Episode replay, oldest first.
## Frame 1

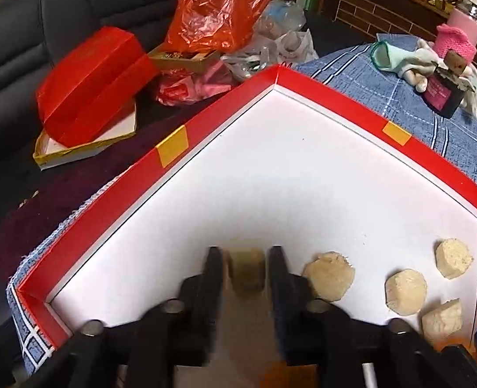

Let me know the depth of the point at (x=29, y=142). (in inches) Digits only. 25.0
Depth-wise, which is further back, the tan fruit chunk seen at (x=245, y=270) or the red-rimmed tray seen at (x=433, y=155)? red-rimmed tray
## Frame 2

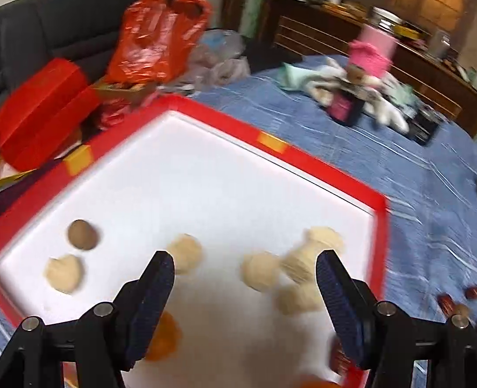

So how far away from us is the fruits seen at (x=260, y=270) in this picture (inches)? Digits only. 6.9
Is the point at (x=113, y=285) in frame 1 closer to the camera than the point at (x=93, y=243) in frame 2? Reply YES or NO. YES
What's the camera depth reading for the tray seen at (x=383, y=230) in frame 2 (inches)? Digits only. 8.7
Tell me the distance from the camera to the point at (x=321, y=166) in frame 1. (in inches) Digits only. 7.6
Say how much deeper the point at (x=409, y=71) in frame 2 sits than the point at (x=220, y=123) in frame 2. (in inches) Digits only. 25.2
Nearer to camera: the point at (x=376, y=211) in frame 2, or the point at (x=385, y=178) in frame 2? point at (x=376, y=211) in frame 2
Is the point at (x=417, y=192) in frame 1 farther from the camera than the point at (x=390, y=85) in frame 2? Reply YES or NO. NO
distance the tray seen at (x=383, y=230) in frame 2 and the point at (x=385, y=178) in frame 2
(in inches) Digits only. 4.6
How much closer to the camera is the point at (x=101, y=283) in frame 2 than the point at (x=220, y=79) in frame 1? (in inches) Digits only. 20.8
